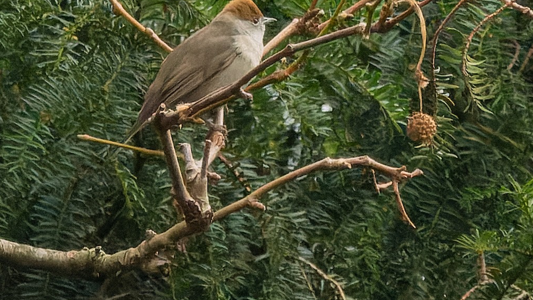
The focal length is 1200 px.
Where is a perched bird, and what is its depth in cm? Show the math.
Pixel: (208, 59)
Opposite edges: (127, 137), (261, 13)
Apparent size = sqrt((261 - 127)**2 + (137 - 13)**2) = 183 px
True size ~ 13.7 cm
Depth = focal length * true size / apparent size = 1200 * 13.7 / 183 = 89.8 cm
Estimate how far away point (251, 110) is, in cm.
76.6
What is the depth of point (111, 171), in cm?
74.6
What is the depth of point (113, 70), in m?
0.759
